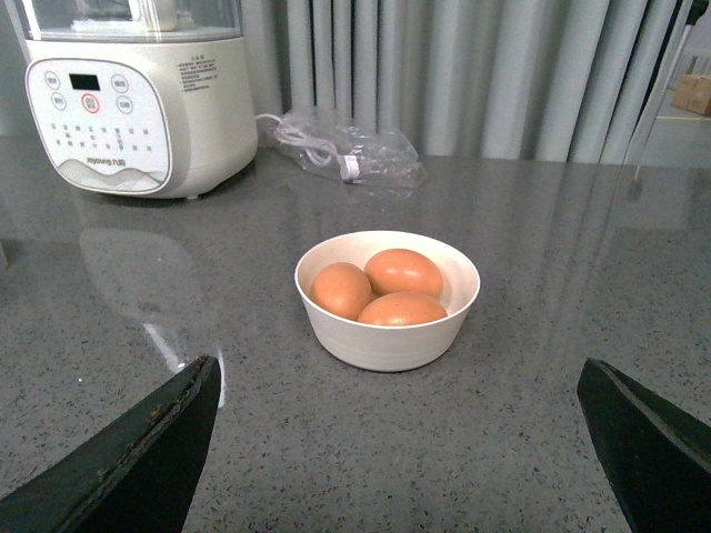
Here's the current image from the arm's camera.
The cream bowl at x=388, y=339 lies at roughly 243 mm from the camera.
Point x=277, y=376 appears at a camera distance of 266 mm.
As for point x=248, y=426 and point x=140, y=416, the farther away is point x=248, y=426.
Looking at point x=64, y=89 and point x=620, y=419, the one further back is point x=64, y=89.
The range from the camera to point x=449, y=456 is 220 mm.
